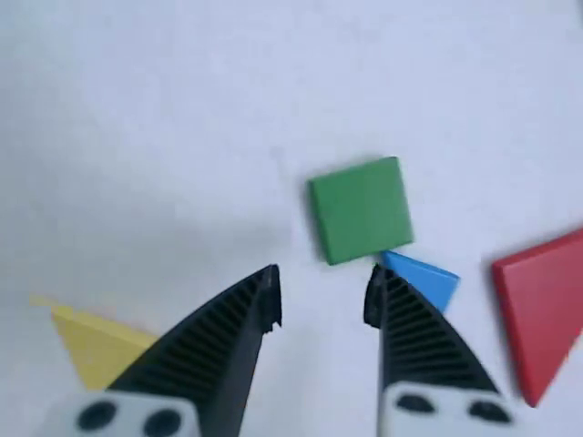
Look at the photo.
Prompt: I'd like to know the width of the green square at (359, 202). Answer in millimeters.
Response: Somewhere near 36 millimeters.

